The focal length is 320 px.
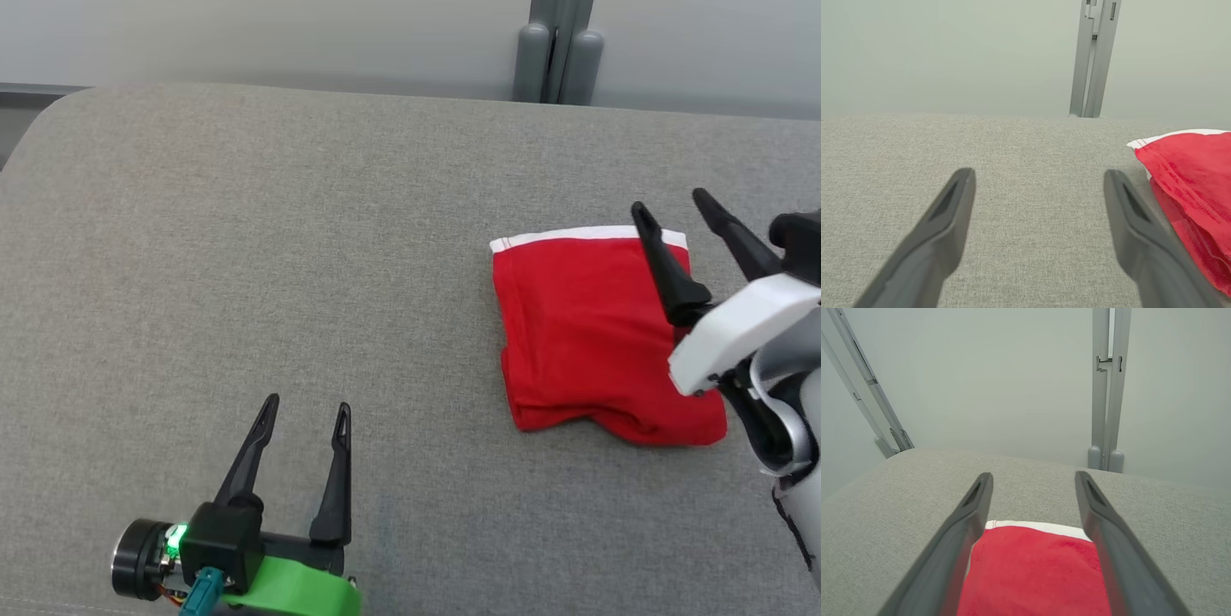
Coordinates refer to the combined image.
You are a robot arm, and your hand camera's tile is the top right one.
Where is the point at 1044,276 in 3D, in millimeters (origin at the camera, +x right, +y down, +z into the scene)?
(14, 89, 228)

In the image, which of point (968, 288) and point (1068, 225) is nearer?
point (968, 288)

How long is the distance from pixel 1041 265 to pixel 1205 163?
15.8cm

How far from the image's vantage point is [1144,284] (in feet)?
0.25

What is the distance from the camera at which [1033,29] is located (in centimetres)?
71.0

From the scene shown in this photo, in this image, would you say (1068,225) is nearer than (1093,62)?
Yes

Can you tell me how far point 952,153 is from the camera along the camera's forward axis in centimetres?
36.4

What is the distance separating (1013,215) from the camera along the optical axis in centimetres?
27.8

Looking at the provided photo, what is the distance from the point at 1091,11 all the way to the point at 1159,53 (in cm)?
18.7

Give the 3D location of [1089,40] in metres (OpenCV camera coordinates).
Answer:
(0.144, -0.256, 0.723)

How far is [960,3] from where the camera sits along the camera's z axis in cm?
68.0

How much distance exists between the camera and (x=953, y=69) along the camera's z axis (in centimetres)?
75.0

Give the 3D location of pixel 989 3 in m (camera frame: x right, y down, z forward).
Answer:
(-0.077, -0.318, 0.682)

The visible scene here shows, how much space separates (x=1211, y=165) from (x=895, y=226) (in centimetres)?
26.5

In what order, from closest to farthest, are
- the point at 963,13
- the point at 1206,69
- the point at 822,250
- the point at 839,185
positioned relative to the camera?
the point at 822,250
the point at 839,185
the point at 963,13
the point at 1206,69

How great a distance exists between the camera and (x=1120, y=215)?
0.293 ft

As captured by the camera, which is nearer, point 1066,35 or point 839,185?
point 839,185

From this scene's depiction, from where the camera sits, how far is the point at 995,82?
2.522ft

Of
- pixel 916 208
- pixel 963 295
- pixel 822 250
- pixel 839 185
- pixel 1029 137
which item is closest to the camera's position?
pixel 963 295

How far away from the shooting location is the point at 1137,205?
90mm

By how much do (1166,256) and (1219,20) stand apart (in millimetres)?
800

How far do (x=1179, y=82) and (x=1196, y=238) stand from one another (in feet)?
2.06

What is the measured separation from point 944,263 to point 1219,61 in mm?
850
